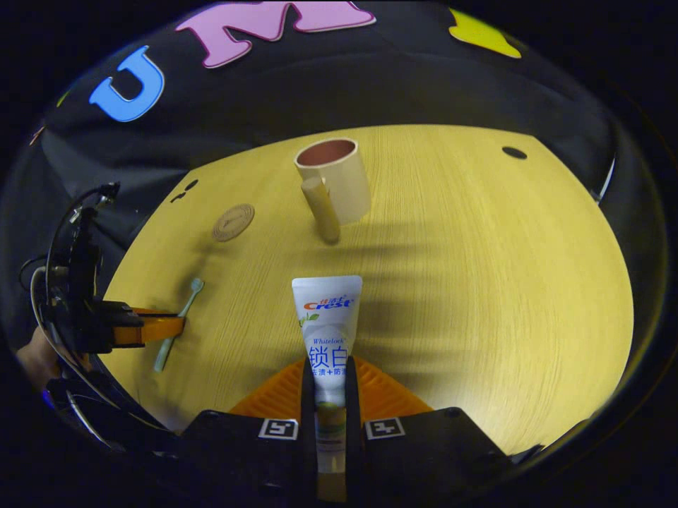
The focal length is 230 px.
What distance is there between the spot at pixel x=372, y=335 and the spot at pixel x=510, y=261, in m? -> Going straight from the spot at pixel x=372, y=335 to the spot at pixel x=510, y=261 covers 0.174 m.
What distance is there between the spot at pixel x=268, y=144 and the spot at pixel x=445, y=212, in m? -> Going straight from the spot at pixel x=268, y=144 to the spot at pixel x=445, y=212 covers 0.565 m.
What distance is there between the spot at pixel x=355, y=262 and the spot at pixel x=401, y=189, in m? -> Going straight from the spot at pixel x=355, y=262 to the spot at pixel x=401, y=189 covers 0.149 m.
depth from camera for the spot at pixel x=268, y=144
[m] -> From the viewpoint of this photo, the spot at pixel x=268, y=144 is 0.585 m away.
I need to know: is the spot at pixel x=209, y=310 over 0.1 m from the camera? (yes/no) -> Yes
